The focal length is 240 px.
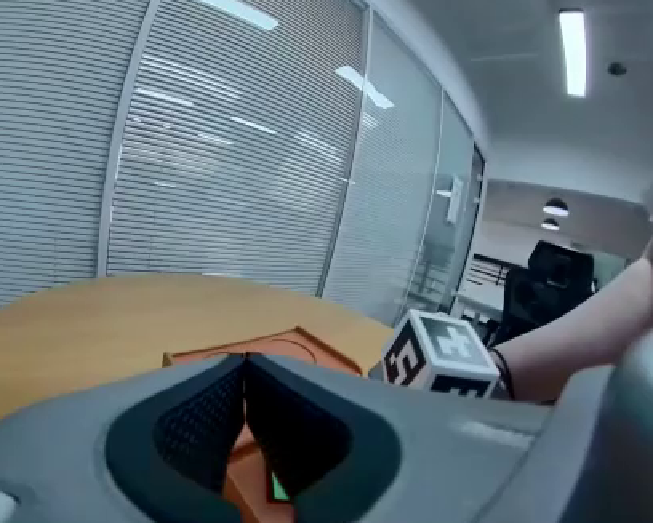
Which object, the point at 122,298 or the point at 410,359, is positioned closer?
the point at 410,359

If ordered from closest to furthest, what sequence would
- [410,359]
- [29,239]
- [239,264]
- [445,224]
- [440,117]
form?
[410,359] < [29,239] < [239,264] < [440,117] < [445,224]

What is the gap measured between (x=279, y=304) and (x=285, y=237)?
19.31 inches

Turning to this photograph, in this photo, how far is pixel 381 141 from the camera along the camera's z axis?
146.4 centimetres

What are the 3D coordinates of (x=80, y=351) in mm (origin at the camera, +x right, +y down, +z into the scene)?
(-365, 158, 241)

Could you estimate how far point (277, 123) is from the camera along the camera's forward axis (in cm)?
93.0

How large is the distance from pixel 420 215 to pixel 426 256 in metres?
0.492

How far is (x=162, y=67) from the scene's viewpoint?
536 mm

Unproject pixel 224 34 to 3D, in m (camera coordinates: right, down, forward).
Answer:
(-0.329, -0.886, 0.642)

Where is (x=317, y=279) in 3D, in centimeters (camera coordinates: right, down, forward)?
(-4.8, 10.0, 139.3)

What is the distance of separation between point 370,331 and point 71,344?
703 millimetres

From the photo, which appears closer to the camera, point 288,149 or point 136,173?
point 136,173

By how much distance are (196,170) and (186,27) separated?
1.837 ft

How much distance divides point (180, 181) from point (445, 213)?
8.188 feet

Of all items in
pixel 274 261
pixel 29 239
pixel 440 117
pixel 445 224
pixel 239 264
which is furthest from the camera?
pixel 445 224

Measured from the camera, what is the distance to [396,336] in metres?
0.223

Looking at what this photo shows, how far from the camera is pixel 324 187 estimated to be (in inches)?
48.26

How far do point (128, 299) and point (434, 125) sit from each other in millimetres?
2437

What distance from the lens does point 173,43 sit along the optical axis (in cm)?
52.9

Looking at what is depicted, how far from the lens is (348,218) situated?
1.416 metres

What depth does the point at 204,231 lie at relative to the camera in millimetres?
839

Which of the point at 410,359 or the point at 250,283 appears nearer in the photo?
the point at 410,359

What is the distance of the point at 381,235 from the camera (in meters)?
1.727
